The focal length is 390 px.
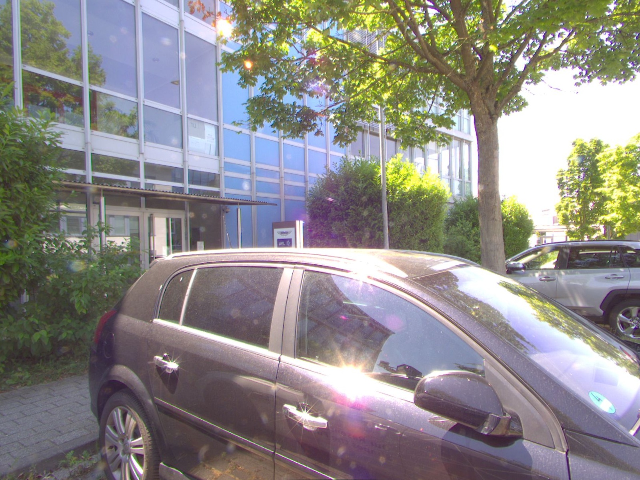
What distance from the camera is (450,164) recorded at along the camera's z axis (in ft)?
71.4

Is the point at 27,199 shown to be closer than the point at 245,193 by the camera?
Yes

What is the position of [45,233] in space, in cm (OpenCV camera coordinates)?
(-350, -7, 514)

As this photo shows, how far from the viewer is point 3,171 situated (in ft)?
14.3

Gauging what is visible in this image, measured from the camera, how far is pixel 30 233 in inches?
176

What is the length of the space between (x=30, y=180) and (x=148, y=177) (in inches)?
266

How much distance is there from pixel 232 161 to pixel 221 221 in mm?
1793

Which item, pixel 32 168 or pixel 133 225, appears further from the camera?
pixel 133 225

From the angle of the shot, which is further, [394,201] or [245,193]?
[245,193]

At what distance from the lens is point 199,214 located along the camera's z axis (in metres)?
12.3

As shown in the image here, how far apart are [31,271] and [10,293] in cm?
48

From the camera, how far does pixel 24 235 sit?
15.0 ft

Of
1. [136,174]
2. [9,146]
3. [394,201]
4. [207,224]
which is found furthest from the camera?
[207,224]

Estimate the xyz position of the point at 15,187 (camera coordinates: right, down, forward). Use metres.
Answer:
(-3.77, -0.63, 5.02)

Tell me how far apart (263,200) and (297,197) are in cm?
159

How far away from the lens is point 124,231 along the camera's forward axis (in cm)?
1391

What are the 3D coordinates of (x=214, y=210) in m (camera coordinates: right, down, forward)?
(-3.17, -0.86, 11.91)

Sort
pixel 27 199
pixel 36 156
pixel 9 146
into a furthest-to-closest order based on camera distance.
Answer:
pixel 36 156, pixel 27 199, pixel 9 146

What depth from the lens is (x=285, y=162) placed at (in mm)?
13674

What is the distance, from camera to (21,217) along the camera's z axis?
465 centimetres

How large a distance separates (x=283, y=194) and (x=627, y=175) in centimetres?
1872

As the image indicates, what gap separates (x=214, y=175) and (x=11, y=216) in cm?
770

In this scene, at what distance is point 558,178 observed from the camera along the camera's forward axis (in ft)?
83.5
